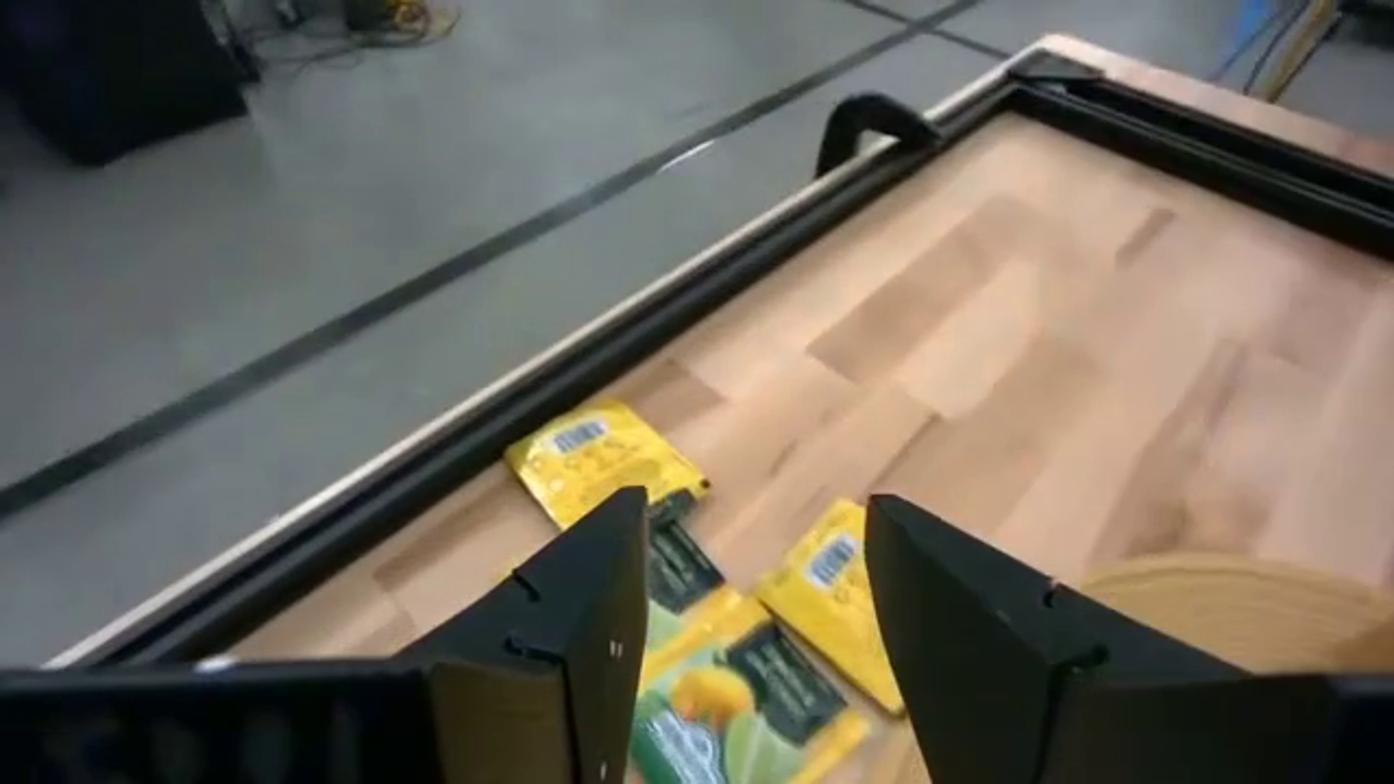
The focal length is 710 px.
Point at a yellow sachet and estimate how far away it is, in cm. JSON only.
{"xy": [597, 454], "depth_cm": 31.6}
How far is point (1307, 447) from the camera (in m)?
0.35
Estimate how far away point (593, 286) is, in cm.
171.7
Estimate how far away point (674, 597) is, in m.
0.28
